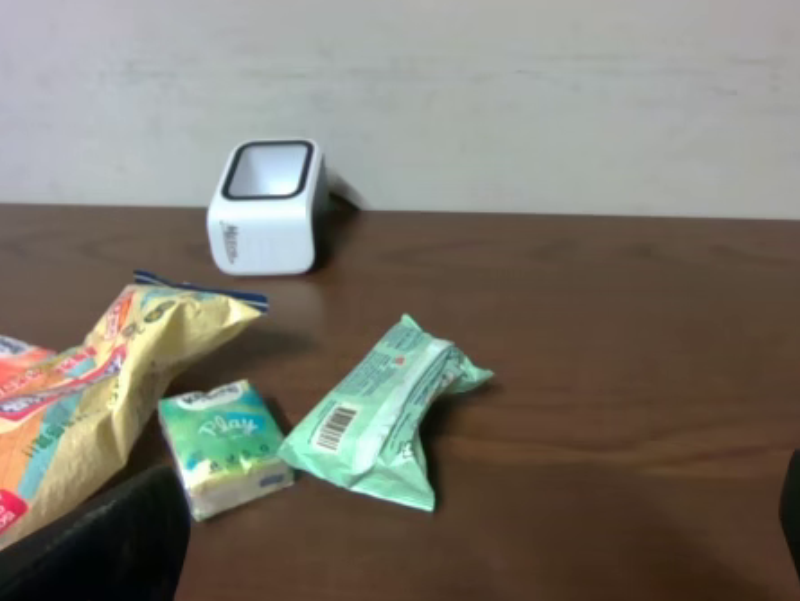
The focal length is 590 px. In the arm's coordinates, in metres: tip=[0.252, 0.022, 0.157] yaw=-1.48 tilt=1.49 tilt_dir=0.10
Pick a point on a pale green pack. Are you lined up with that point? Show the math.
Pale green pack: at (353, 445)
Going straight down, the gripper lands: below the picture
Error right in the picture ≈ -0.064 m
Error up in the picture ≈ 0.153 m
Picture right, in the arm's axes = (cos(yaw), sin(yaw)) = (cos(-1.48), sin(-1.48)) = (0.091, -0.996)
Picture up, in the arm's axes = (-sin(yaw), cos(yaw)) = (0.996, 0.091)
Move = error right · picture right + error up · picture up = -0.064 · (0.091, -0.996) + 0.153 · (0.996, 0.091) = (0.147, 0.078) m
Target = tip + move = (0.252, 0.022) + (0.147, 0.078) = (0.399, 0.100) m
Length of the move = √(0.147² + 0.078²) = 0.166 m
Lined up (within 0.02 m)? 0.166 ≥ 0.02, so no
